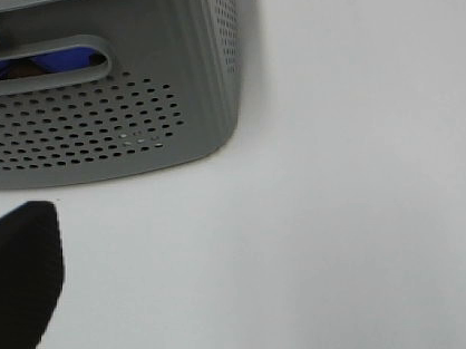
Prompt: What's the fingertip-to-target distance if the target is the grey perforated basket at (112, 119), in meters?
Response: 0.282 meters

